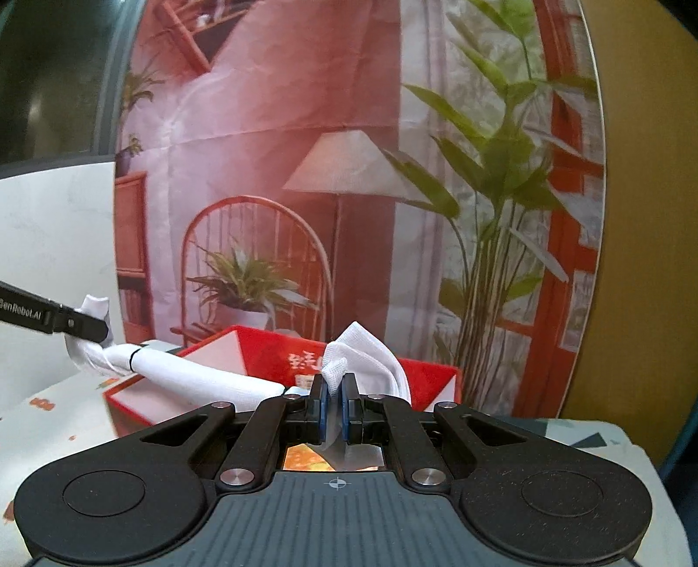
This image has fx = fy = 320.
From the camera, how far is the spot at (303, 179)? [inches] Digits only. 23
What's the distance from my viewpoint to the spot at (558, 323)? [inches] Digits only. 19
What's the depth to the spot at (82, 475)? [inches] Digits only. 2
Which one's nearer, the spot at (166, 548) or the spot at (112, 115)? spot at (166, 548)
Which of the spot at (572, 517) and the spot at (72, 230) is at the front, depth-wise? spot at (572, 517)
Estimate how far the spot at (82, 475) lies from the spot at (558, 323) in the physical scene. [inches] Digits only. 25
From the spot at (166, 548), how far is the spot at (572, 517)? [inches] Digits only. 3
